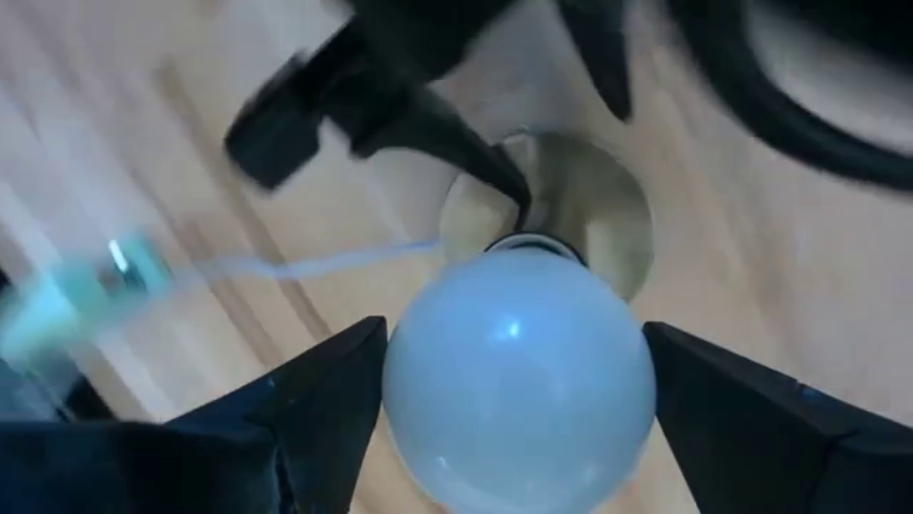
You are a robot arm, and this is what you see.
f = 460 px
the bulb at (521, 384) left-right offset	right by 0.1 cm
